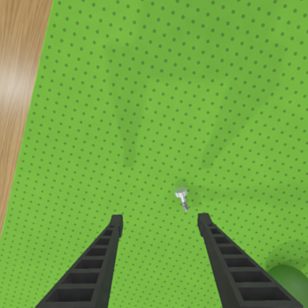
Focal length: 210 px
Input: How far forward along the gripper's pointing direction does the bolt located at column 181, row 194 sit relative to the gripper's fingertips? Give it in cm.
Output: 2.8 centimetres
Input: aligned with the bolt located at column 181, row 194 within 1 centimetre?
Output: no
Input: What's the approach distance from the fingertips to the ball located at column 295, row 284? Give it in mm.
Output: 6 millimetres
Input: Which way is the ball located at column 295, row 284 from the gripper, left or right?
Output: right
